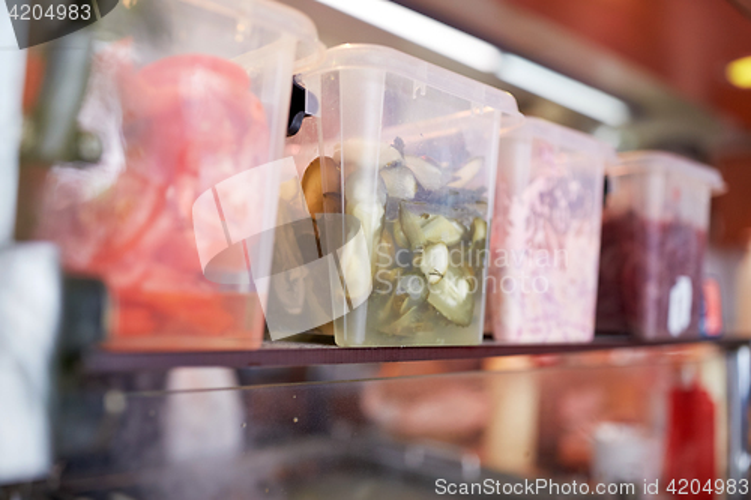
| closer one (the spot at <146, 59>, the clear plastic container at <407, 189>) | The spot at <146, 59>. |
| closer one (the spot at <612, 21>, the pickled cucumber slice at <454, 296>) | The pickled cucumber slice at <454, 296>. |
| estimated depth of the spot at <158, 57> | 46.2 centimeters. |
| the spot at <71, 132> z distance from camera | 47.8 centimeters. |
